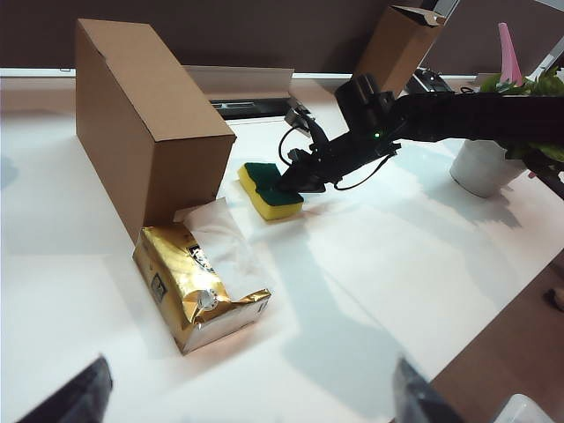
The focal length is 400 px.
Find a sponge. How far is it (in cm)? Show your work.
Pixel: (259, 178)
Edges: (246, 164), (289, 215)
Size in the image = sqrt((289 - 246)**2 + (215 - 164)**2) = 67 px
Actual size ~ 10.9 cm
Depth = focal length * actual size / size in the image = 400 * 10.9 / 67 = 65.1 cm
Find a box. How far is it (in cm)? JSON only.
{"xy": [155, 140], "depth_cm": 37.7}
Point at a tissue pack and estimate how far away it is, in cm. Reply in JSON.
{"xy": [198, 310], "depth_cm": 40.0}
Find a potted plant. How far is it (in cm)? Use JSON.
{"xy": [486, 165], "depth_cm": 89.5}
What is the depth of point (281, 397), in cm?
43.0
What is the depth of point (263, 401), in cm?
42.0
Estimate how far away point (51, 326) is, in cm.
39.3
